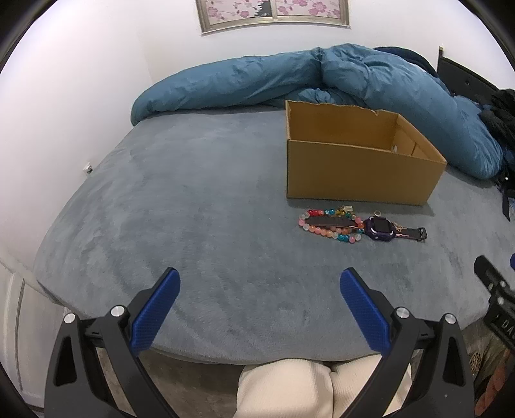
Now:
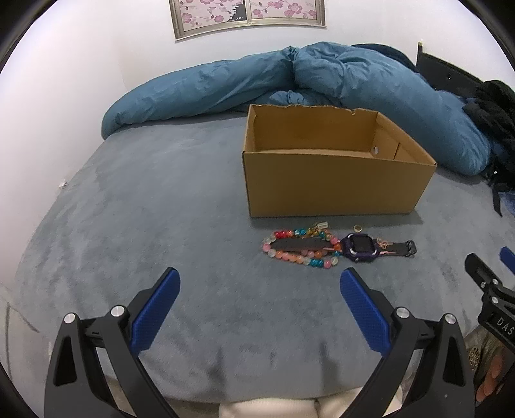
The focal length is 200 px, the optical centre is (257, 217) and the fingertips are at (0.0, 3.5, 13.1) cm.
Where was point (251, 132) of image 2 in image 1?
[289, 126]
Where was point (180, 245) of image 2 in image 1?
[224, 218]
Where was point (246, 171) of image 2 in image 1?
[288, 156]
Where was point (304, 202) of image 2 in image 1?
[334, 187]
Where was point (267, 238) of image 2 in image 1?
[302, 215]
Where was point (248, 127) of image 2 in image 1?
[288, 120]
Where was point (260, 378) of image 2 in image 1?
[293, 335]
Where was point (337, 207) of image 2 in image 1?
[361, 194]
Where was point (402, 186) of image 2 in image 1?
[416, 180]
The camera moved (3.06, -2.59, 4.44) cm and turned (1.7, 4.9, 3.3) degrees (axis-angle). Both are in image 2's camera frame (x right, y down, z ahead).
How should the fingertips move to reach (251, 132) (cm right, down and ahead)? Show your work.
In image 1: (289, 126)
Lens distortion: too large to triangulate
Depth by eye ≈ 32.6 cm
Right of the camera ≈ -1.0 cm
Down from the camera ≈ -14.8 cm
Offset = (right, down, depth) − fingertips = (-1.0, -14.8, 32.6) − (0.0, 3.5, 13.1) = (-1.0, -18.3, 19.5) cm
Is that point where the fingertips would close? no
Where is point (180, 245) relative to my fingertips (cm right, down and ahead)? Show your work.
In image 1: (224, 218)
Lens distortion: too large to triangulate
Depth by eye ≈ 27.3 cm
Right of the camera ≈ -11.2 cm
Down from the camera ≈ 4.1 cm
Offset = (right, down, depth) − fingertips = (-11.2, 4.1, 27.3) − (0.0, 3.5, 13.1) = (-11.2, 0.6, 14.2) cm
Is that point where the fingertips would close? no
